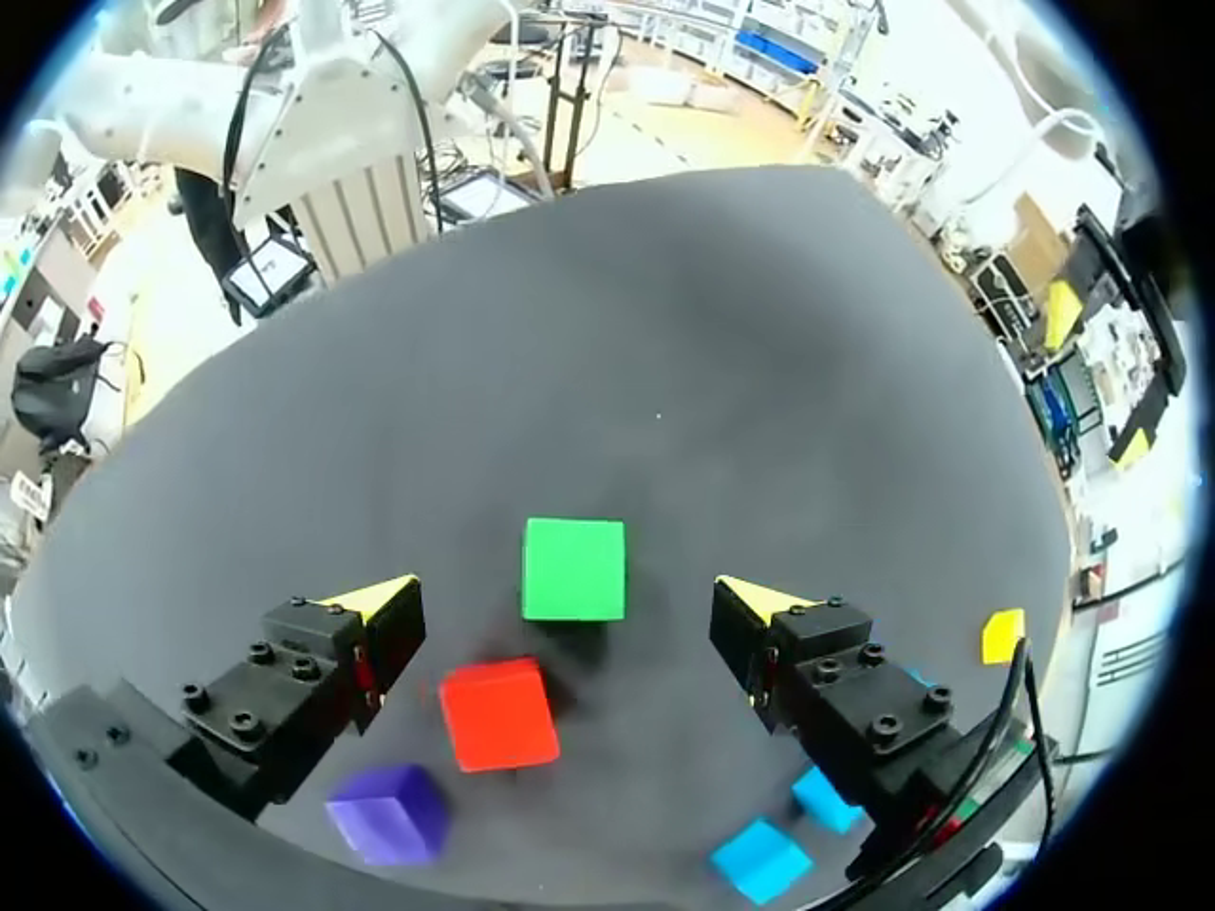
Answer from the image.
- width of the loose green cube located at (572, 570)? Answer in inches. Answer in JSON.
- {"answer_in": 1.2}
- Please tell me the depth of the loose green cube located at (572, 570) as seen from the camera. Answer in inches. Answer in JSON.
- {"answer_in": 4.4}
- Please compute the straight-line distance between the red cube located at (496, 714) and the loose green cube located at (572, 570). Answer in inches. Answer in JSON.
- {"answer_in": 2.0}
